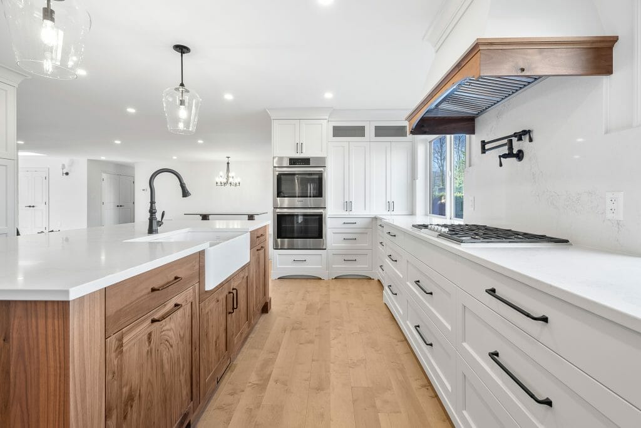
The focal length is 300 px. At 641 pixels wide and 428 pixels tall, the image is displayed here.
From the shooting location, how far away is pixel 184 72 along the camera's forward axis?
3.06m

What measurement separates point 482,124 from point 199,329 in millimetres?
2350

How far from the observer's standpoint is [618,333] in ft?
1.94

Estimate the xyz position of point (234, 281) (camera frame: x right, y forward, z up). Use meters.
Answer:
(-0.57, 1.97, -0.44)

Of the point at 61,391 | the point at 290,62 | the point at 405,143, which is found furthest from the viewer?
the point at 405,143

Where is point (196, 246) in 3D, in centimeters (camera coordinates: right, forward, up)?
(-57, 139, -15)

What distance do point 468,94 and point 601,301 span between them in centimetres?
165

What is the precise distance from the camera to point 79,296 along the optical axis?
0.73 meters

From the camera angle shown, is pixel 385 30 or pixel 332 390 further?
pixel 385 30

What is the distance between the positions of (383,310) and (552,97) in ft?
7.42

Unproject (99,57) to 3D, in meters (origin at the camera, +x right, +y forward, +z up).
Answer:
(-2.03, 2.75, 1.43)

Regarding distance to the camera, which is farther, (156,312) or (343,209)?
(343,209)

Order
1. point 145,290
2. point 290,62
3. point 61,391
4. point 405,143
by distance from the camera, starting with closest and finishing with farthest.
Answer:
1. point 61,391
2. point 145,290
3. point 290,62
4. point 405,143

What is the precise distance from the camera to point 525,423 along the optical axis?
34.7 inches

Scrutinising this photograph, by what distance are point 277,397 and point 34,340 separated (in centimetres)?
126

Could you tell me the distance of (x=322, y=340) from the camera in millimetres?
2383

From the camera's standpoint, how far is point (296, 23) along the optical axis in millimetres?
2219

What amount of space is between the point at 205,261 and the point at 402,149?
360 centimetres

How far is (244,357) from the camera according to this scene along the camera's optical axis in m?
2.10

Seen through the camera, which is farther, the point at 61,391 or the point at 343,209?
the point at 343,209

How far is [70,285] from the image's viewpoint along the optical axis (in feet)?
2.38

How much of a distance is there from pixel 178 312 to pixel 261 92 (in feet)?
9.96

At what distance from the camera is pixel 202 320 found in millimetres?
1476
